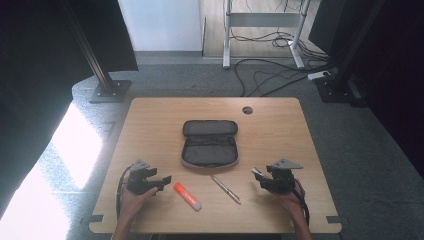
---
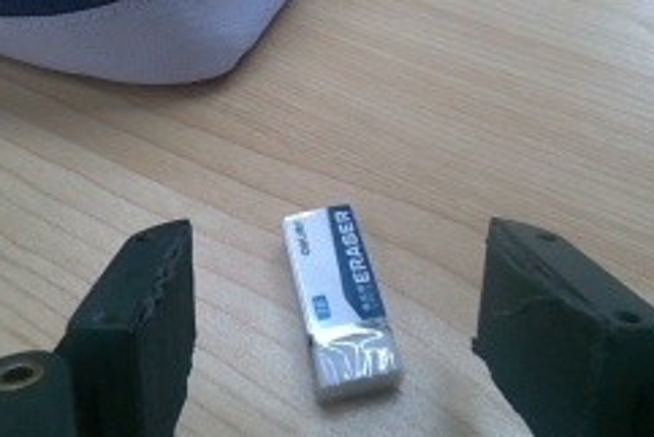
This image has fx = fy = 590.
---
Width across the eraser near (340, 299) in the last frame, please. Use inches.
Roughly 0.7 in.
